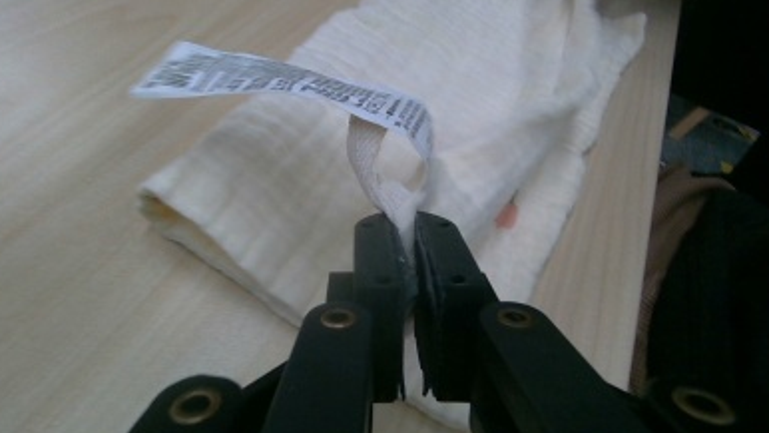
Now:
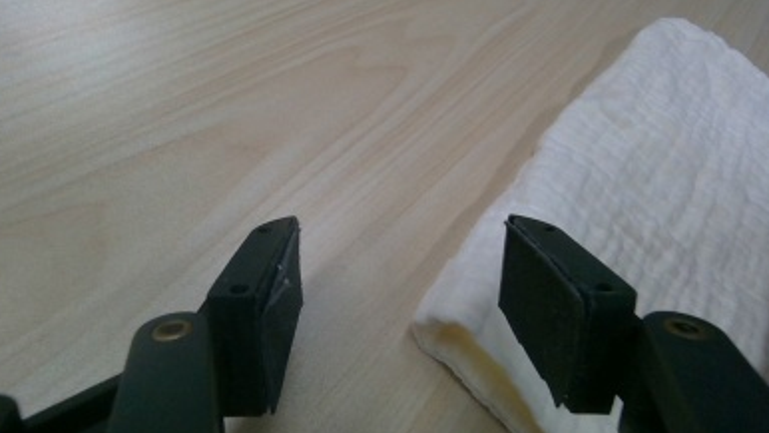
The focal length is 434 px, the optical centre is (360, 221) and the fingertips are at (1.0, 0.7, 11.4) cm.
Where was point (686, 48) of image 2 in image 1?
out of view
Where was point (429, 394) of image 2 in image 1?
[167, 270]
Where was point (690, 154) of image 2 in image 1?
[445, 42]
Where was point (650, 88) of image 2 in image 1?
out of view
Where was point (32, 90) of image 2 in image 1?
out of view
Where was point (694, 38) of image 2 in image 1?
out of view
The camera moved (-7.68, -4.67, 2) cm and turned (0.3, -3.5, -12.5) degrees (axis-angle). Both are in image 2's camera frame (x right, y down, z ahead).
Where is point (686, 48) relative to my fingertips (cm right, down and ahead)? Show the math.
Match in image 1: out of view, so can't triangulate
Estimated depth ≈ 24.2 cm
Right of the camera ≈ 18.4 cm
Down from the camera ≈ -9.8 cm
From the fingertips = (right, down, depth) - fingertips = (18.4, -9.8, 24.2) - (1.0, 0.7, 11.4) = (17.4, -10.5, 12.8) cm
Between the fingers? no
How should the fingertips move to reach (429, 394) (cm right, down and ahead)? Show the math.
Match in image 1: (167, 270)
Lens distortion: small
Corrected for the turn = (167, 270) rotated by (-0.3, 3.5, 12.5) degrees = (192, 232)
Parallax in x = 192 - 429 = -237 px
Pixels from centre = 192 - 360 = -168 px
Depth = (focal length * move right - pixels from centre * move ahead) / parallax = (434 * (-7.68) - (-168) * 2) / (-237) = (-3333.12 - (-336)) / (-237) = -2997.12 / (-237) = 12.6 cm
Right of the camera = (x - centre x) * depth / focal length = (429 - 360) * 12.6 / 434 = 2.0 cm
Down from the camera = (y - centre y) * depth / focal length = (394 - 221) * 12.6 / 434 = 5.0 cm
From the fingertips = (right, down, depth) - fingertips = (2.0, 5.0, 12.6) - (1.0, 0.7, 11.4) = (1.0, 4.3, 1.2) cm
Between the fingers? no
